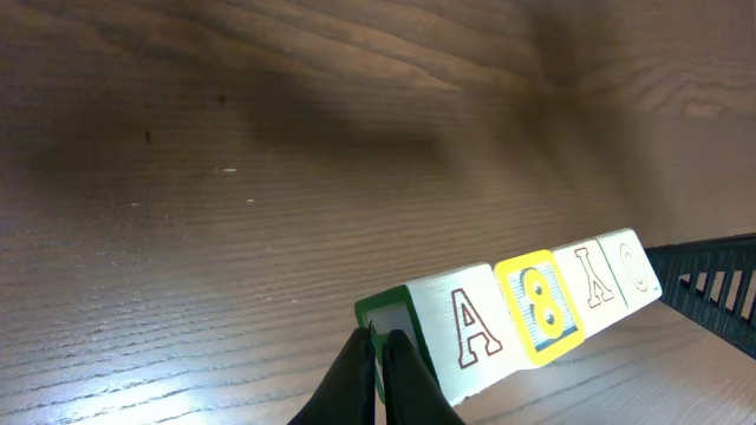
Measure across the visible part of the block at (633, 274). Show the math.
Physical size ≈ 2.9 cm
Endpoints: (615, 231), (647, 304)
Apparent size = sqrt((647 - 615)^2 + (304 - 231)^2) = 80 px
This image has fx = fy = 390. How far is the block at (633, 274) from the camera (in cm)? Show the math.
Distance from the camera = focal length * physical size / apparent size = 390 * 2.9 / 80 = 14.1 cm
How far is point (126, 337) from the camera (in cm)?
16.7
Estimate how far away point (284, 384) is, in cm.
20.4
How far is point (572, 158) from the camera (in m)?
0.34
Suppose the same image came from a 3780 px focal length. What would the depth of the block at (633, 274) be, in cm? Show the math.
Distance from the camera = focal length * physical size / apparent size = 3780 * 2.9 / 80 = 137.0 cm
